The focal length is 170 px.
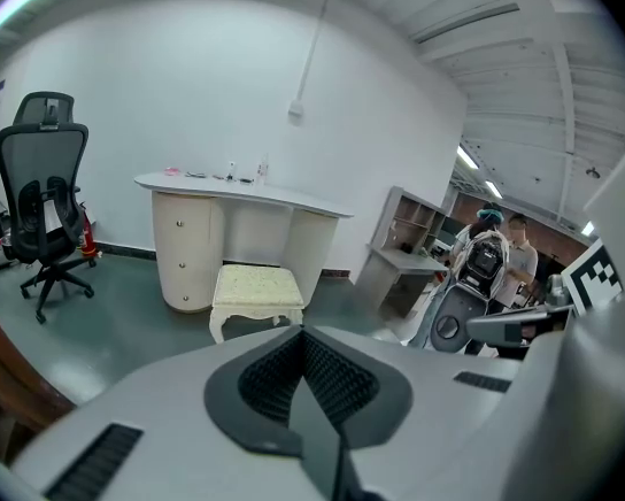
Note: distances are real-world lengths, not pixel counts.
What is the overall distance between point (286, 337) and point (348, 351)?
3.7 cm

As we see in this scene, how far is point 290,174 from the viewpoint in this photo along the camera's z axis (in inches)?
45.51

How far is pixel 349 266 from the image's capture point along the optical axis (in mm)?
1776

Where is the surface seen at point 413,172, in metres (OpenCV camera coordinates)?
(1.003, -0.753, 1.508)

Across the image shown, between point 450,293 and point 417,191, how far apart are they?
1.144m

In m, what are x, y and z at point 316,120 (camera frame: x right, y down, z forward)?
(0.042, -0.912, 1.036)

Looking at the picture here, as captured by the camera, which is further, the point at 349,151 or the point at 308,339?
the point at 349,151

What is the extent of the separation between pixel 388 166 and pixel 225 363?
1.699m

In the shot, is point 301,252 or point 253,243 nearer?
point 301,252

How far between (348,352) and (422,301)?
2256 mm

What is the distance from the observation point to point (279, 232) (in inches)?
53.45

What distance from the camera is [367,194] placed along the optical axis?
4.727 feet

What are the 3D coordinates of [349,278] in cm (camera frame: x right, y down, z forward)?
(40.4, 30.5, 185.4)

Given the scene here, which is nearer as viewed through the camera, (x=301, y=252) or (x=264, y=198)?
(x=264, y=198)

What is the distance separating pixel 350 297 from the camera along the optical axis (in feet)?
5.063

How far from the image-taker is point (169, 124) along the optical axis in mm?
722

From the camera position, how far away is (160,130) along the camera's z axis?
713 millimetres

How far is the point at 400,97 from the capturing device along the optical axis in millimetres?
1115

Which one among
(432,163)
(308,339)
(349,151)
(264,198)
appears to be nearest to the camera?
(308,339)

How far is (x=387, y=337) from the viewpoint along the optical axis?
119.5 centimetres

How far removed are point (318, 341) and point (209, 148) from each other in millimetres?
1248

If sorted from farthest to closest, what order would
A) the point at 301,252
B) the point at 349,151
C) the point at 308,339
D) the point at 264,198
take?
1. the point at 349,151
2. the point at 301,252
3. the point at 264,198
4. the point at 308,339

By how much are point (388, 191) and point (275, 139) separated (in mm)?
1094
